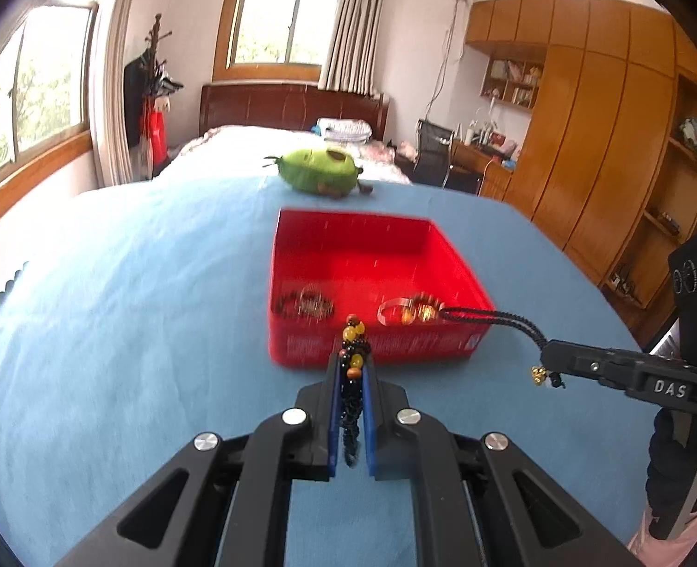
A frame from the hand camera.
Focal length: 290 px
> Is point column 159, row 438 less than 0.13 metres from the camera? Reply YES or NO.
NO
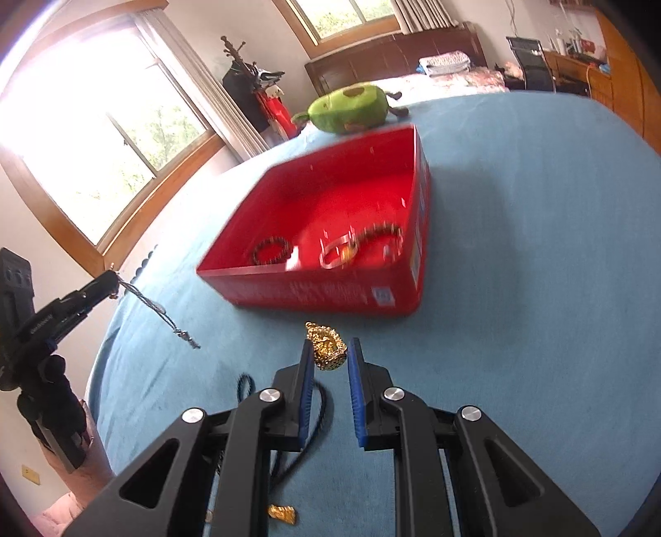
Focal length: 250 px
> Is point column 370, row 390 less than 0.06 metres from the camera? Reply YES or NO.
NO
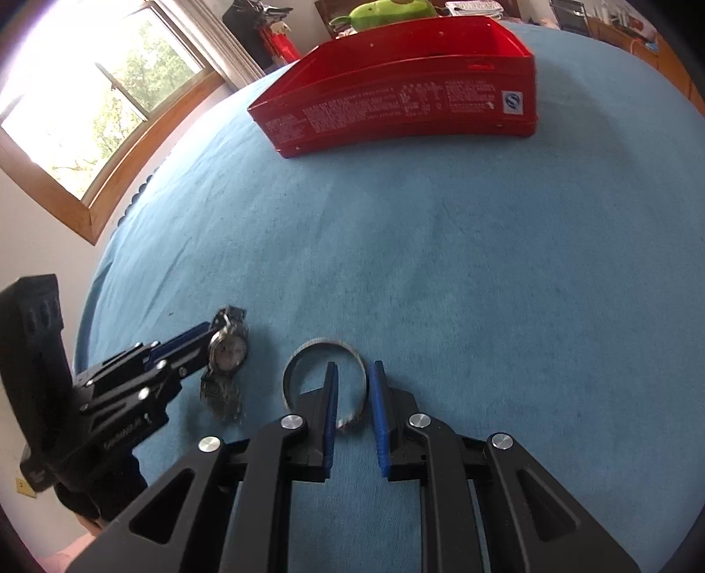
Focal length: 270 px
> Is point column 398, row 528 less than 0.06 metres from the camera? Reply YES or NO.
NO
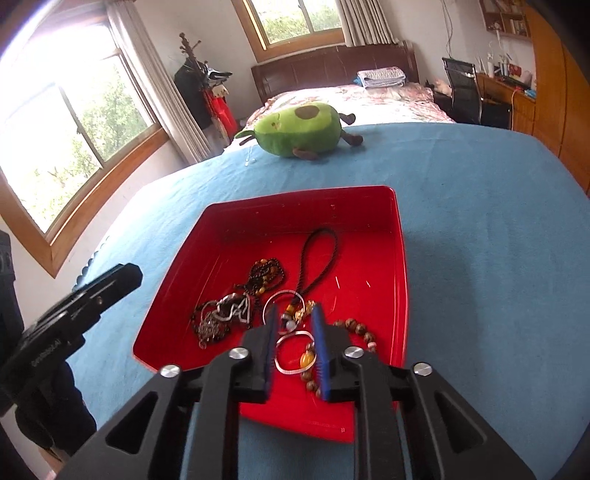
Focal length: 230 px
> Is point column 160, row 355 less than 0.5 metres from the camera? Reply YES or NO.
YES
